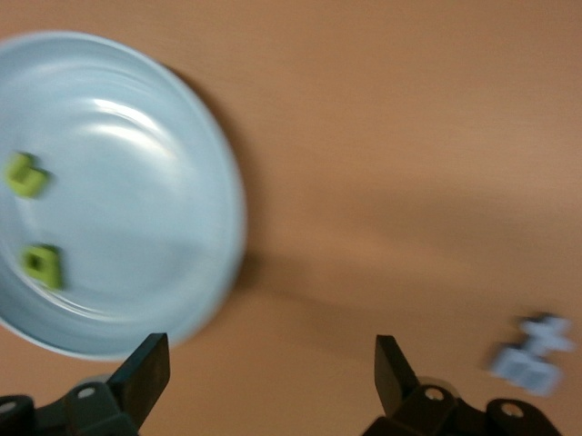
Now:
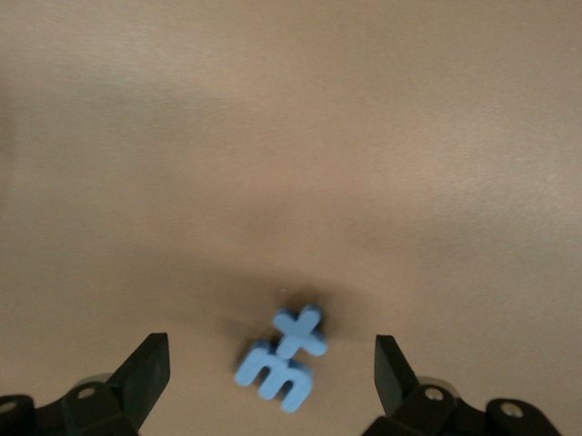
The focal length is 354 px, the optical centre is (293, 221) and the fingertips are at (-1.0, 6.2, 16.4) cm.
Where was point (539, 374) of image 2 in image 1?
out of view
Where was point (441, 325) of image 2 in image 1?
out of view
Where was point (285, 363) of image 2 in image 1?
[537, 359]
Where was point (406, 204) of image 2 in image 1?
out of view
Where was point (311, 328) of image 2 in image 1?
[558, 331]
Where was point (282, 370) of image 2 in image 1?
[535, 364]
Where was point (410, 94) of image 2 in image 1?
out of view
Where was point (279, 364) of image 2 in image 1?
[532, 360]
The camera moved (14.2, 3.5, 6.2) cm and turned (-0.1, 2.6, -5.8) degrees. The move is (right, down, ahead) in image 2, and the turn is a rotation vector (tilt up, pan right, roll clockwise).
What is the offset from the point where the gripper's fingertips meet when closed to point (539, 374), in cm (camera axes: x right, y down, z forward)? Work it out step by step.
Same point in image 1: out of view, so can't triangulate
Depth ≈ 17.7 cm
Right of the camera ≈ 12.5 cm
Down from the camera ≈ 7.7 cm
From the fingertips = (right, down, depth) - fingertips = (12.5, 7.7, 17.7) - (-1.0, 6.2, 16.4) = (13.5, 1.5, 1.3) cm
Would closing now pinch that exact spot? no
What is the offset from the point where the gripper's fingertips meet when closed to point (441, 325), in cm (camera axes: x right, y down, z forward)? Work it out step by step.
Same point in image 1: out of view, so can't triangulate
Depth ≈ 17.4 cm
Right of the camera = (x - centre x) * depth / focal length = (441 - 293) * 17.4 / 354 = 7.3 cm
Down from the camera = (y - centre y) * depth / focal length = (325 - 221) * 17.4 / 354 = 5.1 cm
From the fingertips = (right, down, depth) - fingertips = (7.3, 5.1, 17.4) - (-1.0, 6.2, 16.4) = (8.3, -1.1, 1.0) cm
Would closing now pinch that exact spot? no
